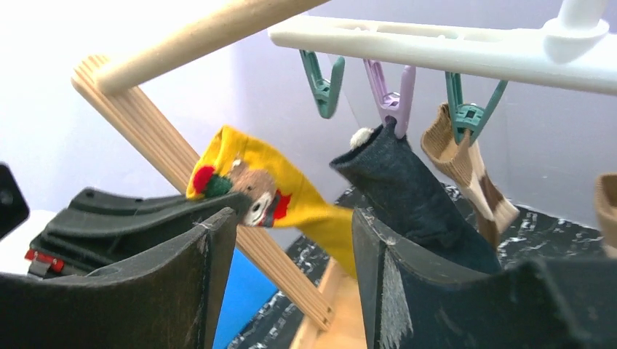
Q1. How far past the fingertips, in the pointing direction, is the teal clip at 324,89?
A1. 12.8 centimeters along the approach axis.

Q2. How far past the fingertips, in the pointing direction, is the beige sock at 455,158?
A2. 6.7 centimeters along the approach axis.

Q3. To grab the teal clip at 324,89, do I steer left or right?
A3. Pretty sure it's right.

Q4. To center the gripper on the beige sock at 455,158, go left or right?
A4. Right, judging by the image.

